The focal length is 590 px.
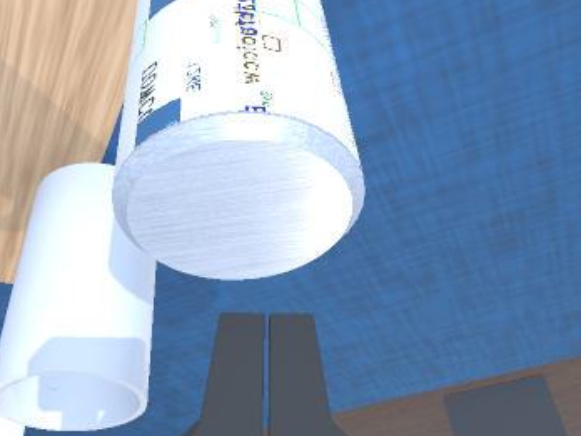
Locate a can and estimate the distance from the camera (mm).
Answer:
[232, 101], 132 mm

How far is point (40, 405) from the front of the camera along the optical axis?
28.1 centimetres

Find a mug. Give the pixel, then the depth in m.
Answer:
(75, 313), 0.249 m

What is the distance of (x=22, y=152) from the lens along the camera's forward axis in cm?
29.1

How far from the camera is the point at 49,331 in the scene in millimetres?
243

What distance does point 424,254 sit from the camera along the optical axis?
0.403m

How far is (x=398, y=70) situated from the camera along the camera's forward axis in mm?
275

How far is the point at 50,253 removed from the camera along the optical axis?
26.7 cm

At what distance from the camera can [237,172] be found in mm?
138

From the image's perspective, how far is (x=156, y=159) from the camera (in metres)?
0.133
